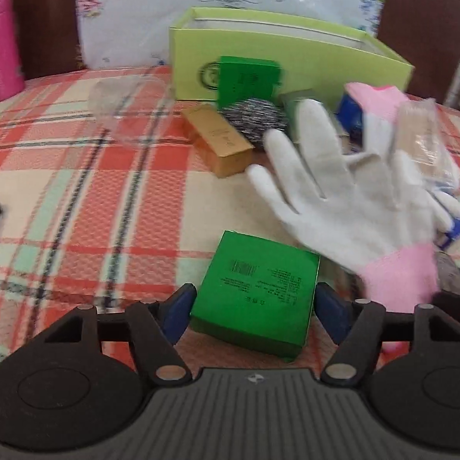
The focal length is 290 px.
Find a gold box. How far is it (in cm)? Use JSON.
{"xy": [220, 142], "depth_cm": 22.5}
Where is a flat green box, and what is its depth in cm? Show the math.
Position in the image: (259, 278)
Opposite edges: (203, 279), (312, 309)
Size in the image = √((312 - 203)² + (309 - 279)²) = 113 px
Real size ≈ 5.7 cm
Depth = focal length × real size / size in the image = 290 × 5.7 / 113 = 14.6 cm
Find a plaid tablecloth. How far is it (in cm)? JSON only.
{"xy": [104, 196], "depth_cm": 20.4}
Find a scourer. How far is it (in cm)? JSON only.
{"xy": [255, 119], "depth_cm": 23.9}
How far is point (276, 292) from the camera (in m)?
0.141
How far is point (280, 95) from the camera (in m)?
0.299
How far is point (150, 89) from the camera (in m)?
0.318
